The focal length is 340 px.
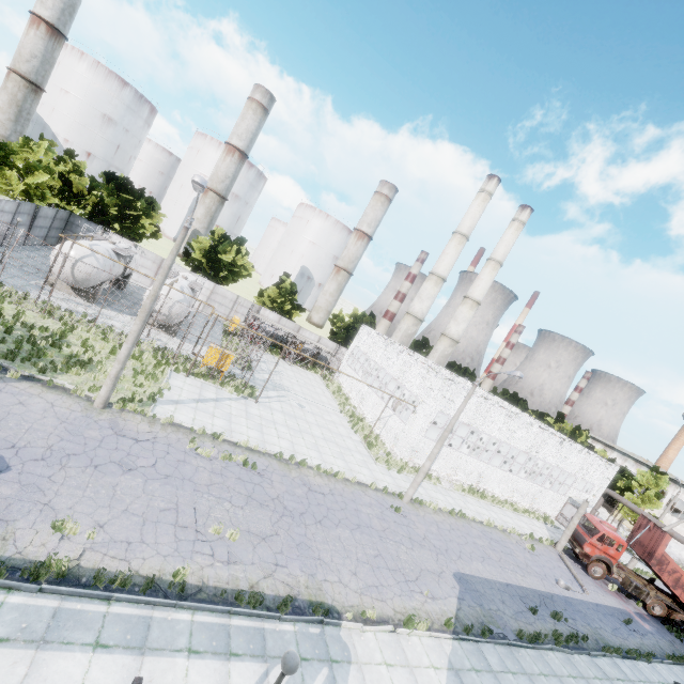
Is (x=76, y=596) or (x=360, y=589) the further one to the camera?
(x=360, y=589)

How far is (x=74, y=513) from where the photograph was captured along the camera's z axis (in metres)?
9.76

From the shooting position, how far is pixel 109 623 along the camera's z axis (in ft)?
25.6

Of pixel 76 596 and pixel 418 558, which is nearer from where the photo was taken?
pixel 76 596

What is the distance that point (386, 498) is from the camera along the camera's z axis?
2056cm

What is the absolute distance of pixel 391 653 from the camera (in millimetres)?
10859

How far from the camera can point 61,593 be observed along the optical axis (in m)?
7.82

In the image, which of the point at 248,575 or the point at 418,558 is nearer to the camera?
the point at 248,575

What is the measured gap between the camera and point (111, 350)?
765 inches

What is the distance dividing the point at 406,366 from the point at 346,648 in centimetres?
2311

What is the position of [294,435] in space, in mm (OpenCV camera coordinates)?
(-3075, 6046, 22109)

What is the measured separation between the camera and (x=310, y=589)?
11539 mm

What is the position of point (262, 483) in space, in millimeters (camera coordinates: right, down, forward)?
(-3636, 6466, 15617)

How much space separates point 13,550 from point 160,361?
13912 millimetres

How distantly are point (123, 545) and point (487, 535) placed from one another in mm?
22242

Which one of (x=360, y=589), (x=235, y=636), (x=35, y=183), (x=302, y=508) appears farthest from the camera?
(x=35, y=183)

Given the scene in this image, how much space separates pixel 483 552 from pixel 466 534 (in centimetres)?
128

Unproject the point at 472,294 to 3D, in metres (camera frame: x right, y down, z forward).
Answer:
(18.58, -6.75, 48.53)

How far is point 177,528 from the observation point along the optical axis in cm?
1108

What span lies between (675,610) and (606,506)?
142ft

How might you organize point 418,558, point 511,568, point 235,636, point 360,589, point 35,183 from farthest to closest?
1. point 35,183
2. point 511,568
3. point 418,558
4. point 360,589
5. point 235,636

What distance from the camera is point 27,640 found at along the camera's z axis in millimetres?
6836

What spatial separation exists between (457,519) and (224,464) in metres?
16.5
